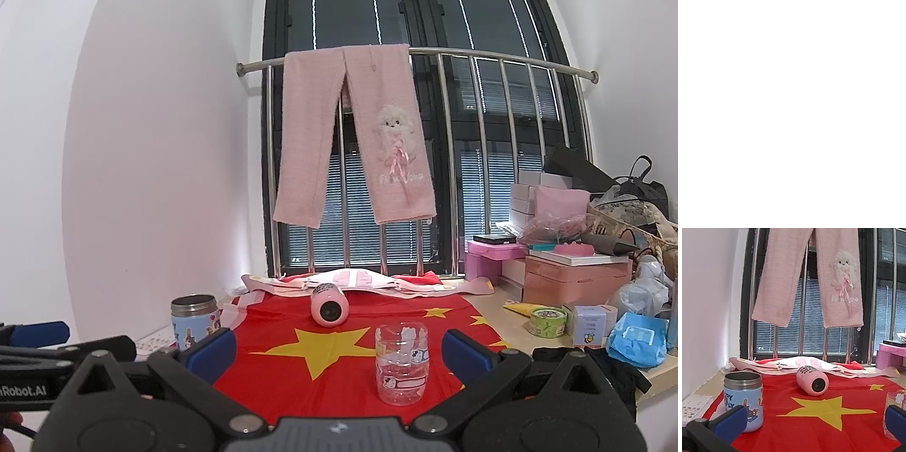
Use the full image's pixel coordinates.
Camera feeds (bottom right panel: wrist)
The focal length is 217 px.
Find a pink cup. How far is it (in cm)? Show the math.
Position in the image: (813, 381)
Edges: (804, 391), (818, 370)
Span in pixels = √((818 − 804)² + (391 − 370)²) = 25 px
True span ≈ 7.7 cm
Depth = focal length × true span ÷ span in pixels = 217 × 7.7 ÷ 25 = 66.8 cm
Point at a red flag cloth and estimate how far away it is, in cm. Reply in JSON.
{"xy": [818, 421], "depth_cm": 48.7}
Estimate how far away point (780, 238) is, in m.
0.94
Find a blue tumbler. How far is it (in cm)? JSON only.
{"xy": [743, 398], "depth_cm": 38.8}
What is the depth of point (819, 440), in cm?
40.1
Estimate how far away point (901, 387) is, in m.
0.77
